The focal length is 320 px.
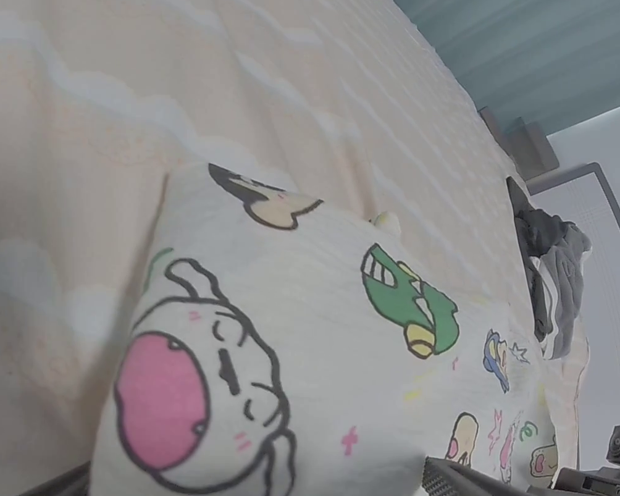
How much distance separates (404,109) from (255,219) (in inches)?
13.22

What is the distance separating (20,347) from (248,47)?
18.5cm

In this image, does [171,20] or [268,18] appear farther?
[268,18]

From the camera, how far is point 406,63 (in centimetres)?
49.4

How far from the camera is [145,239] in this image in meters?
0.089

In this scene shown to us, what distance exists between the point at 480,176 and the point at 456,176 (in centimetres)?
21.6

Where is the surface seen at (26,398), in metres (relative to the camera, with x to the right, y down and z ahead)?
(-0.064, 0.032, 0.050)

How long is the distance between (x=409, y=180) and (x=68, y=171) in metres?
0.248

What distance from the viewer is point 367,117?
0.839 ft

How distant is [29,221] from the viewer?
0.066m

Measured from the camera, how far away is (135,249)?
0.280 ft

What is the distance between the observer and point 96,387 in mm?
62

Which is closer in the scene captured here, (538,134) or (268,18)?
(268,18)

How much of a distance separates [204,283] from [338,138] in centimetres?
15.9

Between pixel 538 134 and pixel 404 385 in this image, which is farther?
pixel 538 134

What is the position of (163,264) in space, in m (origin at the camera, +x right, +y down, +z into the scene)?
(-0.034, 0.003, 0.069)

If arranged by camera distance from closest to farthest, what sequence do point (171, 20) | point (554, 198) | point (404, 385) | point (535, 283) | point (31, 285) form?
point (31, 285) → point (404, 385) → point (171, 20) → point (535, 283) → point (554, 198)

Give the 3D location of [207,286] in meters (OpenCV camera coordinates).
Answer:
(-0.022, 0.008, 0.067)

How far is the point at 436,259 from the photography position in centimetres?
25.4

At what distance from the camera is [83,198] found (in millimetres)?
80

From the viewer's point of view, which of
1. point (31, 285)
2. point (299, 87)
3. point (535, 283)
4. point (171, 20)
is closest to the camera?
point (31, 285)

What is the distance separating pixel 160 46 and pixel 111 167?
0.245ft

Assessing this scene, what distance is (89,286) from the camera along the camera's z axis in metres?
0.071
